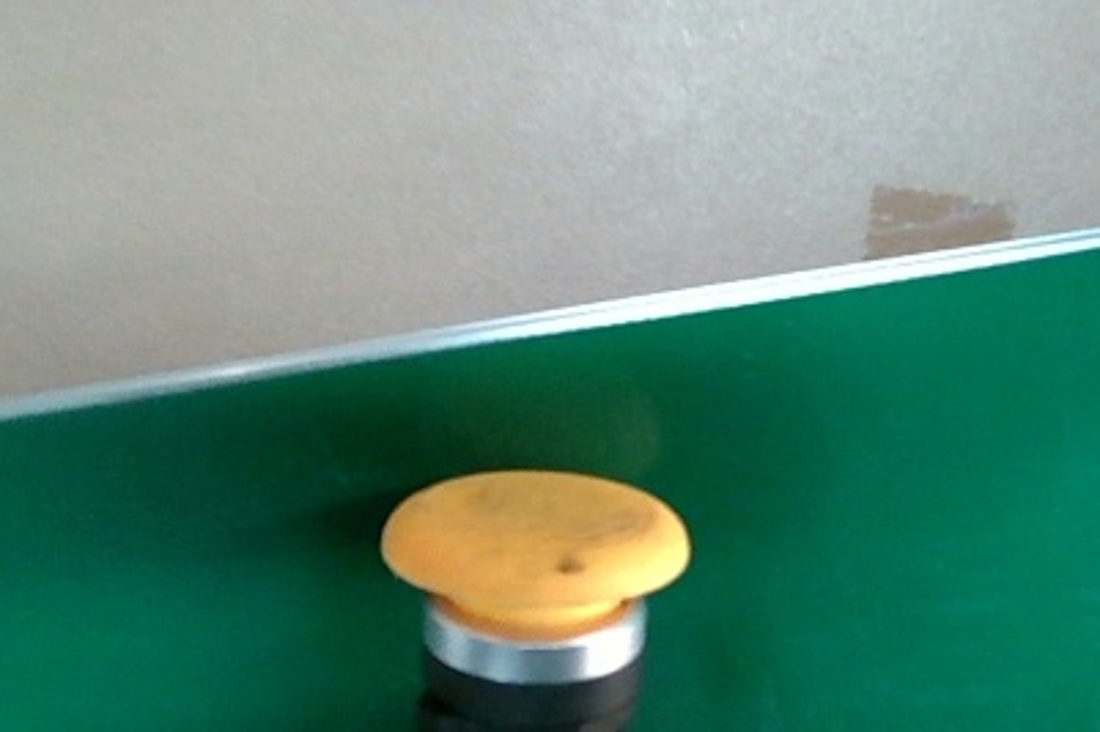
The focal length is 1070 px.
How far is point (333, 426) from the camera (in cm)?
15.0
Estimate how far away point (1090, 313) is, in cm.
14.7
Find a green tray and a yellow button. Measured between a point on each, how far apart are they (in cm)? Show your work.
Green tray: at (1065, 593), depth ≈ 15.5 cm
Yellow button: at (536, 555), depth ≈ 13.7 cm
Gap across the image ≈ 7.7 cm
Depth gap = 15.5 − 13.7 = 1.8 cm
Total distance = √(gap across the image² + depth gap²) = √(7.7² + 1.8²) = 7.9 cm
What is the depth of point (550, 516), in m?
0.143
